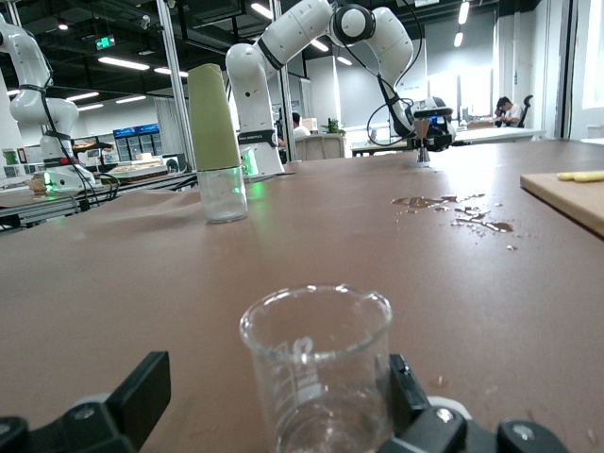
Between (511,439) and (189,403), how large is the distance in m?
0.134

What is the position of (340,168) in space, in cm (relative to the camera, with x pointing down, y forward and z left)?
(-20.3, 124.3, -12.2)

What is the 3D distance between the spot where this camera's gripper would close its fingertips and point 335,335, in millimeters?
32

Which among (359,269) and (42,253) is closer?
(359,269)

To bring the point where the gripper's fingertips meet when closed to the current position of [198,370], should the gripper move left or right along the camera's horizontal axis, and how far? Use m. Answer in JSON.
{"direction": "left", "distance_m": 0.046}

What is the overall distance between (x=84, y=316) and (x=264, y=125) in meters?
0.935

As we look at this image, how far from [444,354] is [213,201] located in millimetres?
450

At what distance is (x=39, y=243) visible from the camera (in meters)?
0.560

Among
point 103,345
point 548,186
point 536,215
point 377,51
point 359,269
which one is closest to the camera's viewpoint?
point 103,345

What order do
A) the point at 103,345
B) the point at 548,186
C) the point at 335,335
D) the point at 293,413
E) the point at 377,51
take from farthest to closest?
the point at 377,51 > the point at 548,186 > the point at 103,345 > the point at 335,335 > the point at 293,413

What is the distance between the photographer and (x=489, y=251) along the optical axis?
324mm

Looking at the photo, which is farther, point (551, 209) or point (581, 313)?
point (551, 209)

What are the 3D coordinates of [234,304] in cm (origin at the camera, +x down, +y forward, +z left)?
(5.7, 27.3, 5.2)

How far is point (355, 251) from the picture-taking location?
1.193 ft

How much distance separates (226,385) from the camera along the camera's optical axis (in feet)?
0.590

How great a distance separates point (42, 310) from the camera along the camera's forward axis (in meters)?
0.297

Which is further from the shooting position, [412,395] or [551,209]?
[551,209]

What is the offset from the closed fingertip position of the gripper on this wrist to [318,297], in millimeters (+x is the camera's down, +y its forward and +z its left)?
(-21, 42, -19)

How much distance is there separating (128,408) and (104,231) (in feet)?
1.812

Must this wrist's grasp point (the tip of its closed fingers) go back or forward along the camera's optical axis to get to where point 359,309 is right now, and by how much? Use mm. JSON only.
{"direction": "forward", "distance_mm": 37}

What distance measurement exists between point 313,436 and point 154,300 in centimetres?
20.4

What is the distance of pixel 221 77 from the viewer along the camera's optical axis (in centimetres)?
55.4

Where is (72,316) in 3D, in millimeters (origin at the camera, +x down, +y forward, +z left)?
(69, 281, 180)

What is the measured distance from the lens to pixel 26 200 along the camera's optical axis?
1.391 metres

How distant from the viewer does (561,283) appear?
0.248 metres

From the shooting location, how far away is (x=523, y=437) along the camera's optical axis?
0.308ft

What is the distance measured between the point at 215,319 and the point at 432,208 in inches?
14.58
